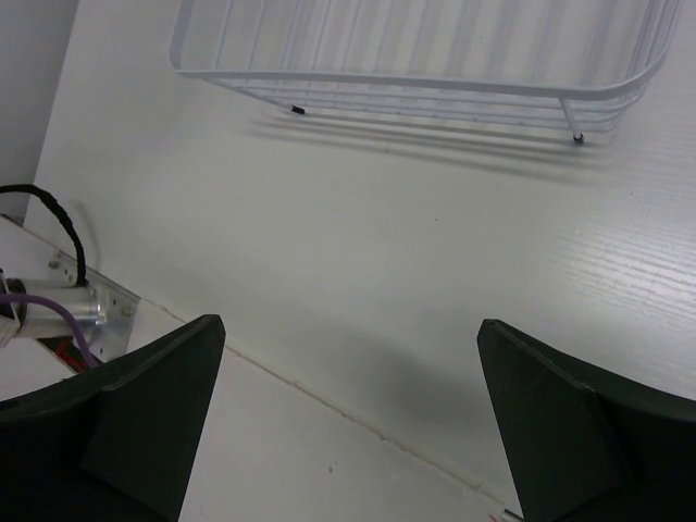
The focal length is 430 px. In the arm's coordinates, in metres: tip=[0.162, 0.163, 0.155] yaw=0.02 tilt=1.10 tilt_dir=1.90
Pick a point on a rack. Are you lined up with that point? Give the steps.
Rack: at (547, 64)
Where the gripper would land if lowered straight down: (476, 329)
Offset right in the image ≈ 0.058 m
Offset up in the image ≈ 0.172 m
Image right, in the arm's axes = (cos(yaw), sin(yaw)) = (cos(0.02), sin(0.02)) = (1.000, 0.020)
Image up, in the arm's axes = (-sin(yaw), cos(yaw)) = (-0.020, 1.000)
Move = offset right × image right + offset up × image up = 0.058 × (1.000, 0.020) + 0.172 × (-0.020, 1.000) = (0.055, 0.173) m
Goal = tip + move = (0.162, 0.163) + (0.055, 0.173) = (0.217, 0.336) m
Length of the move = √(0.055² + 0.173²) = 0.182 m
Lined up (within 0.02 m)? 0.182 ≥ 0.02, so no
